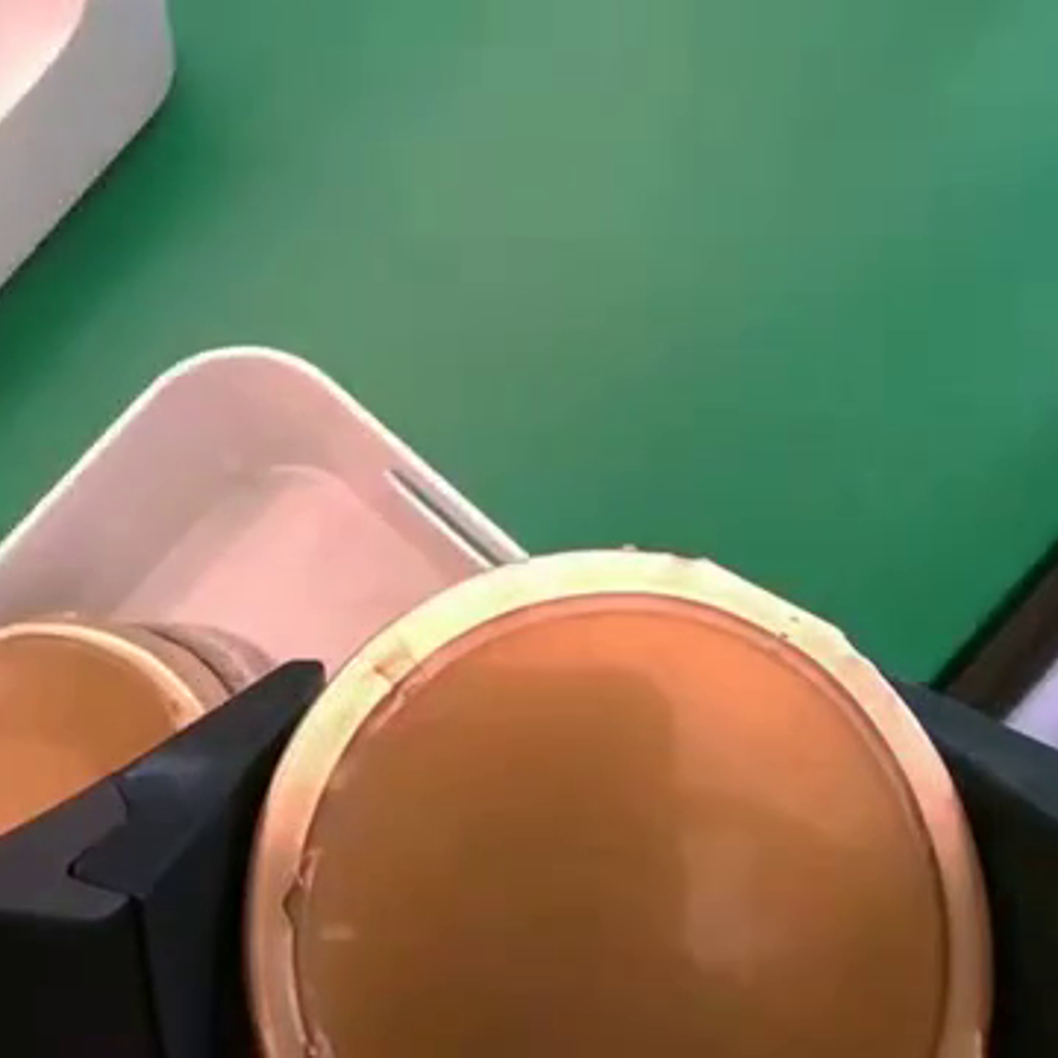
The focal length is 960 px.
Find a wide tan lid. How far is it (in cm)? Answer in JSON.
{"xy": [609, 809], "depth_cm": 7.4}
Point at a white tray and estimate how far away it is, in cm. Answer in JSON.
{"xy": [251, 483], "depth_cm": 26.6}
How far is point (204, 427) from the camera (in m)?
0.23
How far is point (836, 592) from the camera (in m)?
0.29
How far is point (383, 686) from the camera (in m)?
0.07
